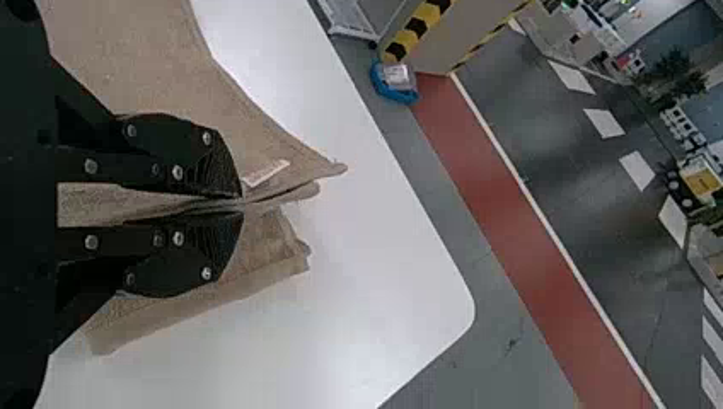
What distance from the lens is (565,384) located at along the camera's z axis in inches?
75.84

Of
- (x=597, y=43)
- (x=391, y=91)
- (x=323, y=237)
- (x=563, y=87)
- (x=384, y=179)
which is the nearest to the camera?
(x=323, y=237)

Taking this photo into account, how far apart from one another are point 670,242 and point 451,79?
13.489 feet

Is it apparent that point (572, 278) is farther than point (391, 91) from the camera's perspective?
Yes

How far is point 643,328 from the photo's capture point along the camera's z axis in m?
2.903

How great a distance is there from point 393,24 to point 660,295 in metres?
3.571

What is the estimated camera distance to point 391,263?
399 mm

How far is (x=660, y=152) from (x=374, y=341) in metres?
10.465

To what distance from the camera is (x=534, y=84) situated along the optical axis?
4.612 m

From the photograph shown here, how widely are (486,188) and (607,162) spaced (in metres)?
3.454

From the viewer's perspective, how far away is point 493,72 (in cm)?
379.5

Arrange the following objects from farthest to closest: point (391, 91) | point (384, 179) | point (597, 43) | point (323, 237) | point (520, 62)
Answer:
point (597, 43) > point (520, 62) > point (391, 91) > point (384, 179) > point (323, 237)

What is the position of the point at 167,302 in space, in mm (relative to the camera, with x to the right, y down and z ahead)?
(-132, 66, 244)

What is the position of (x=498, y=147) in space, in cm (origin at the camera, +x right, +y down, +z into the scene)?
(104.4, -44.0, 293.0)

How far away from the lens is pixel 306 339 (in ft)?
0.981

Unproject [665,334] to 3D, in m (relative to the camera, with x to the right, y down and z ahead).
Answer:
(2.537, 1.122, 3.115)

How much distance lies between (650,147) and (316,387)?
31.903 ft

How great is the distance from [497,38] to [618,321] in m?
3.481

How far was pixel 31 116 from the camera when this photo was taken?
105 mm

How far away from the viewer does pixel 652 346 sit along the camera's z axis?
2.818 m

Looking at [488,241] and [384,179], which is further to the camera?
[488,241]

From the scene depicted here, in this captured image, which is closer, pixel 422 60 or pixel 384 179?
pixel 384 179

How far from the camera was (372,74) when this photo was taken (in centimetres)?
213.7
